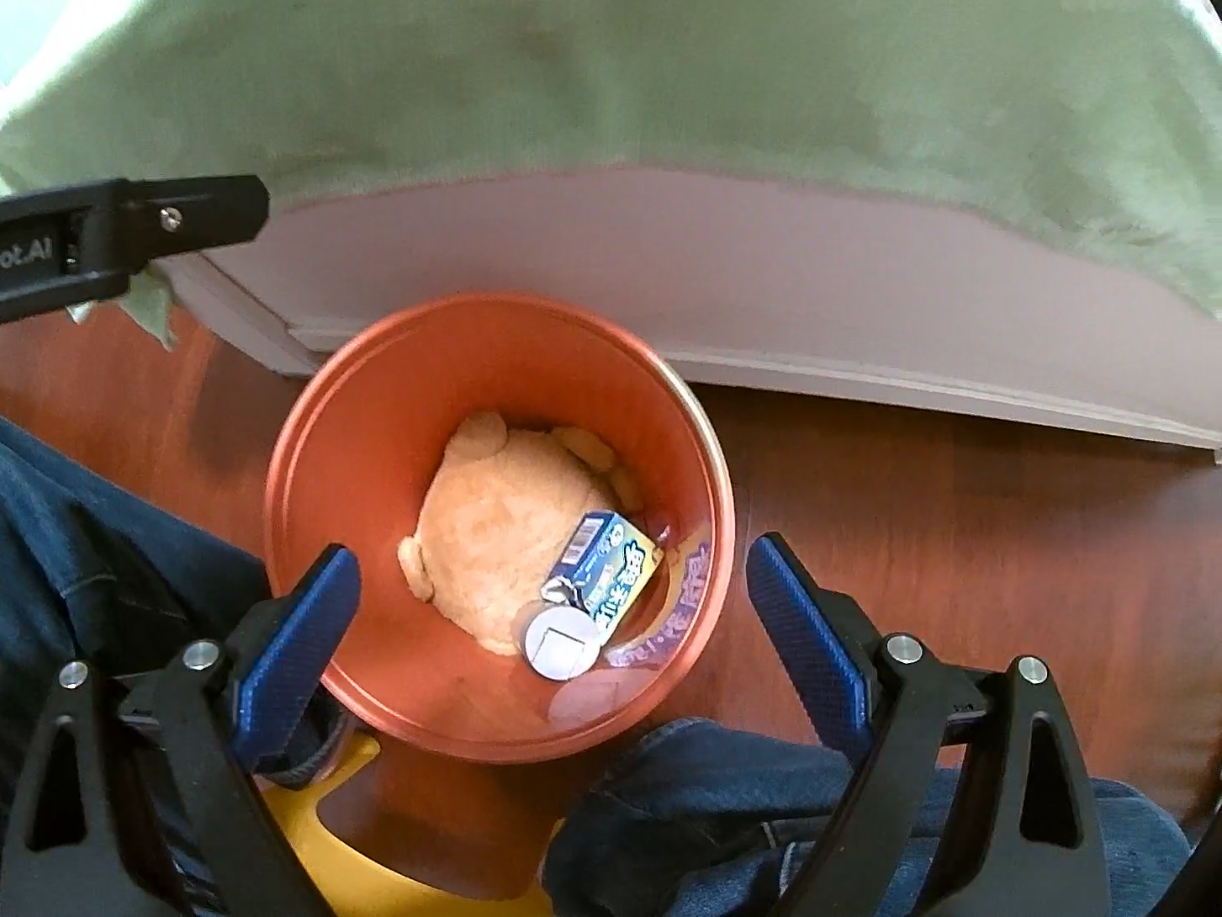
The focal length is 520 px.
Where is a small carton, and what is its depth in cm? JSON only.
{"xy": [607, 561], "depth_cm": 35.1}
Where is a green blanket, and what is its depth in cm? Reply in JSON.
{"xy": [313, 49], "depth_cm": 14.4}
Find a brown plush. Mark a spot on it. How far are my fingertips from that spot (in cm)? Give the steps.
Where the fingertips would meet: at (558, 551), depth: about 12.9 cm
Brown plush: at (509, 497), depth: about 38.1 cm
Forward = object depth - fingertip depth = 38.1 - 12.9 = 25.2 cm
Right of the fingertips: about -3.4 cm
Down from the fingertips: about 3.0 cm
Total distance = sqrt(forward^2 + right^2 + down^2) = sqrt(25.2^2 + (-3.4)^2 + 3.0^2) = 25.6 cm
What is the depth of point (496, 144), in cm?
19.4
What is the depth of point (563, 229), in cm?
27.3
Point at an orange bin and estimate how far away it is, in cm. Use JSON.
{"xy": [364, 436], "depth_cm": 32.3}
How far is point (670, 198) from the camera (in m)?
0.23
